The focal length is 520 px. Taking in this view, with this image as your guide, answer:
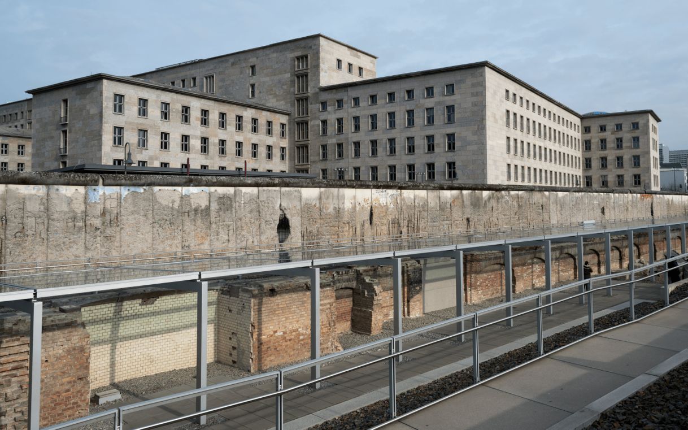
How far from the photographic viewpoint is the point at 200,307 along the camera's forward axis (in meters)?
9.37

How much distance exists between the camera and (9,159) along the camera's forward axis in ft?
189

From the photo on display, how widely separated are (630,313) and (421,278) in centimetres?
894

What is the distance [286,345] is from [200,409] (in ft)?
15.9

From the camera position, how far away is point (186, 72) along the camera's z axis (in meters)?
58.1

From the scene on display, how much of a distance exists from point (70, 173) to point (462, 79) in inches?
1447

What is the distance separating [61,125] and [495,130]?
34445mm

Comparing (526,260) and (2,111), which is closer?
(526,260)

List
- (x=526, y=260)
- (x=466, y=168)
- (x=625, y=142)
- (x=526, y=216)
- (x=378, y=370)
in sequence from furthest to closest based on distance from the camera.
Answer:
(x=625, y=142) → (x=466, y=168) → (x=526, y=216) → (x=526, y=260) → (x=378, y=370)

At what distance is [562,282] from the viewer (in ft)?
89.8

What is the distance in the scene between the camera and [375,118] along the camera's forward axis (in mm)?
49875

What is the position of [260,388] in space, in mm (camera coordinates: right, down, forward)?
(-1444, 2986, 8961)

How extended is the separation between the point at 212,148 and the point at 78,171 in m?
18.6

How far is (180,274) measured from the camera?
9.14 m

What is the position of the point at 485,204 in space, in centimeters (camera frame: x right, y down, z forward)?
(825, -63, 3036)

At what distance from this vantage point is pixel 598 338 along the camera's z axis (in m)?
10.1

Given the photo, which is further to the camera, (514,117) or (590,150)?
(590,150)

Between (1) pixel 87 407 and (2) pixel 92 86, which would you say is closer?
(1) pixel 87 407

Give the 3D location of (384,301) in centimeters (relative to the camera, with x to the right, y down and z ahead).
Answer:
(138, 295, 1775)

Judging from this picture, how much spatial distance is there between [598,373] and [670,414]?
5.50 ft

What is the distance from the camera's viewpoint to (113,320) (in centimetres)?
1196

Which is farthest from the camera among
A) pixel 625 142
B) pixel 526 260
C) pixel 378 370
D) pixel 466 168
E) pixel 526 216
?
pixel 625 142

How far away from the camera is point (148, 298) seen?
12516 mm
